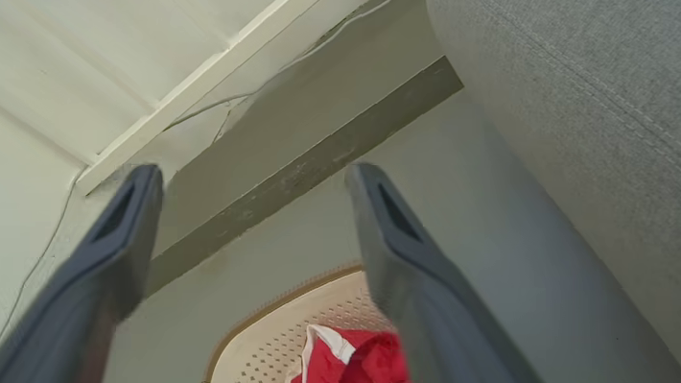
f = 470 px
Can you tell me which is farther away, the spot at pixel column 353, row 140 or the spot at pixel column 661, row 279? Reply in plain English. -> Measured from the camera, the farther of the spot at pixel column 353, row 140 and the spot at pixel column 661, row 279 is the spot at pixel column 353, row 140.
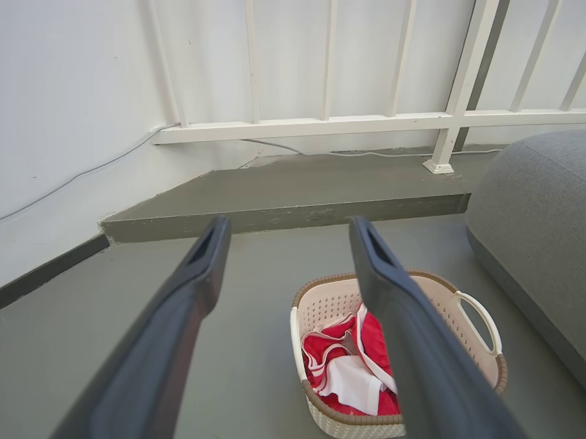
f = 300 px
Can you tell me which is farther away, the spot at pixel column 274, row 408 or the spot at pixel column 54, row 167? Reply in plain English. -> Measured from the camera, the farther of the spot at pixel column 274, row 408 and the spot at pixel column 54, row 167 is the spot at pixel column 54, row 167.
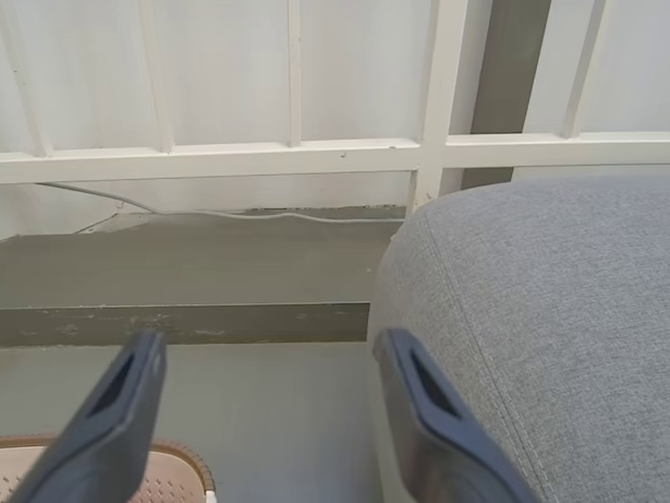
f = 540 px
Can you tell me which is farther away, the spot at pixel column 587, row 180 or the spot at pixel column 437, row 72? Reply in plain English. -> Measured from the camera, the farther of the spot at pixel column 587, row 180 and the spot at pixel column 437, row 72 is the spot at pixel column 437, row 72.
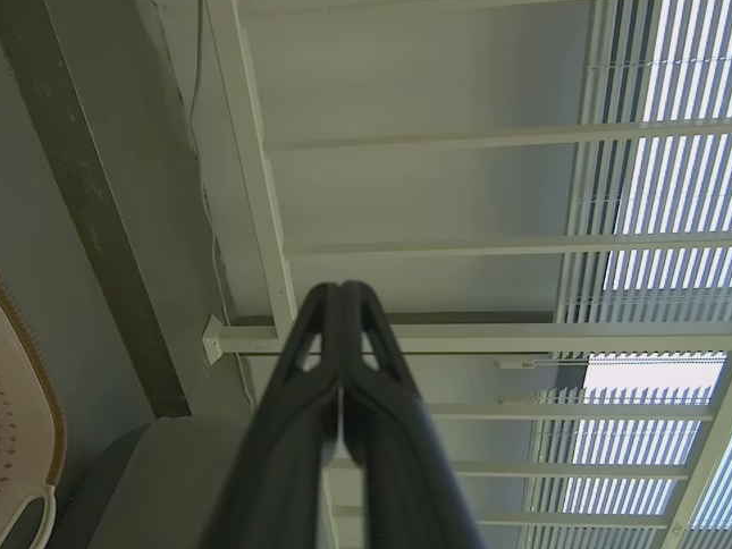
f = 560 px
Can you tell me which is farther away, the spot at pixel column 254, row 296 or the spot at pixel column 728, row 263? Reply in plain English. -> Measured from the camera, the farther of the spot at pixel column 254, row 296 and the spot at pixel column 728, row 263 is the spot at pixel column 254, row 296.
